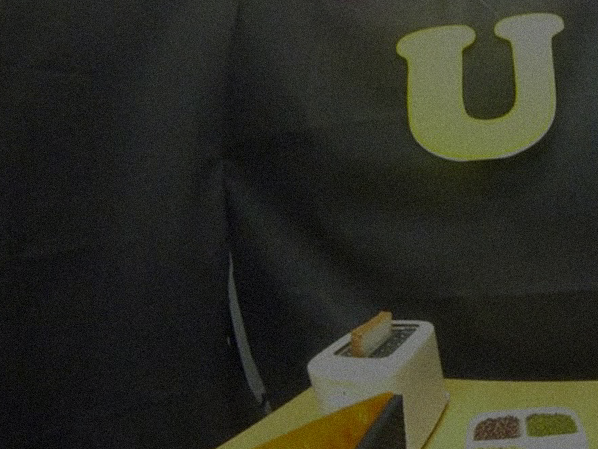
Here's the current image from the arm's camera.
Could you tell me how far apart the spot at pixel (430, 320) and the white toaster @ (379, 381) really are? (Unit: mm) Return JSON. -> {"estimate_mm": 332}
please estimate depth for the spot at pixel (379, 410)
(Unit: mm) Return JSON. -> {"estimate_mm": 135}
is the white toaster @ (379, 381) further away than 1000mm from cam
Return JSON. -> {"estimate": false}
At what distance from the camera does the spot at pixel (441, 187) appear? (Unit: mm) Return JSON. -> {"estimate_mm": 728}
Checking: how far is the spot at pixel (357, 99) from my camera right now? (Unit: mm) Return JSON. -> {"estimate_mm": 835}
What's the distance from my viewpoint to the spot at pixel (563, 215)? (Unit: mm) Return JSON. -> {"estimate_mm": 611}
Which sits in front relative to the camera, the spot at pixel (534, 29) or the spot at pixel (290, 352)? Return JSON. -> {"estimate": "spot at pixel (534, 29)"}
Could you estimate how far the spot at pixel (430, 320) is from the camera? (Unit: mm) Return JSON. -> {"estimate_mm": 741}
